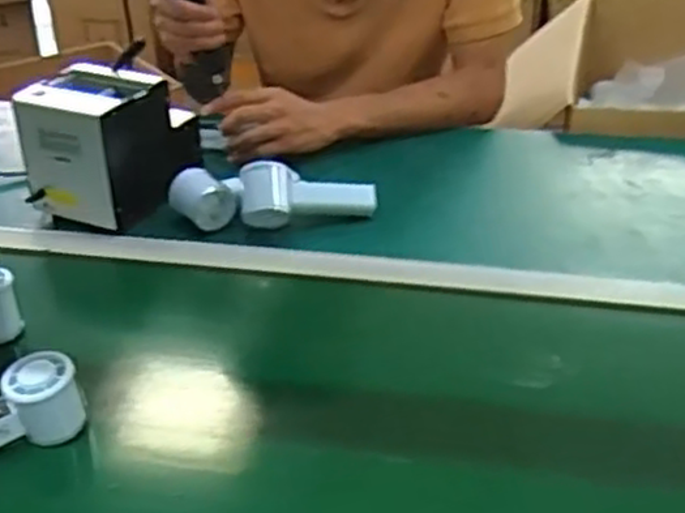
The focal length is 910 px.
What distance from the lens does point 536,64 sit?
4.355 ft

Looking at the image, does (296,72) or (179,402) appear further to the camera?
(179,402)

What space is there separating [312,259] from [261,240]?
2.48 inches

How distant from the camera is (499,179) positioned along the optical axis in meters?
1.090

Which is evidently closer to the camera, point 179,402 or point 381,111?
point 381,111

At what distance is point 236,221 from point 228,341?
31.2 centimetres

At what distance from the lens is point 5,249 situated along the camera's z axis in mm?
1069

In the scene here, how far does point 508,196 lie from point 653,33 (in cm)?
78.3

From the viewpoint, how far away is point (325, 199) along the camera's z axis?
3.304 feet

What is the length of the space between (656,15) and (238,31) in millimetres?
769

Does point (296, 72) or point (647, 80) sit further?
point (647, 80)

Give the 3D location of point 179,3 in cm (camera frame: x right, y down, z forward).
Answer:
(-19.1, -29.6, 106.0)

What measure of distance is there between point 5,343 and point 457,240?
47.6 cm

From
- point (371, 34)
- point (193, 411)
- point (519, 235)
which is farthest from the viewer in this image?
point (193, 411)

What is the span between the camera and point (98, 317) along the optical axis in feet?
3.638

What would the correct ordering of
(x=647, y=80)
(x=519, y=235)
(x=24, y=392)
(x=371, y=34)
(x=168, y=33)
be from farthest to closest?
(x=647, y=80) > (x=371, y=34) > (x=168, y=33) > (x=519, y=235) > (x=24, y=392)

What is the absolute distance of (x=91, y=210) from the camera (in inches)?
39.27

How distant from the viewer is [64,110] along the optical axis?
0.962 m

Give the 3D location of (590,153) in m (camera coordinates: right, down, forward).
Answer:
(0.313, -0.130, 1.175)

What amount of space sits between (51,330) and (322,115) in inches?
17.17

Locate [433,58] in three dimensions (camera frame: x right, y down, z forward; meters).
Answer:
(0.129, -0.281, 1.302)

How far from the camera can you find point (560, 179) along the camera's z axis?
109.1cm

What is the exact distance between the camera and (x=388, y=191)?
105.8cm
